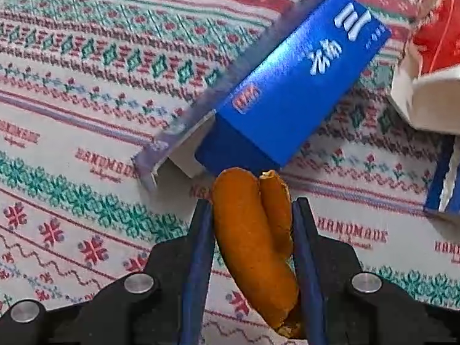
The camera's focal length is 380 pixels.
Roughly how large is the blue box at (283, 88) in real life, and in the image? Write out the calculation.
True span ~ 13.1 cm
Edge pixels: (193, 176), (366, 9)
Apparent span = sqrt((366 - 193)**2 + (176 - 9)**2) = 240 px
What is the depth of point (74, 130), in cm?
21.2
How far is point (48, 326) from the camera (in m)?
0.065
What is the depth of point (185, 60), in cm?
23.2
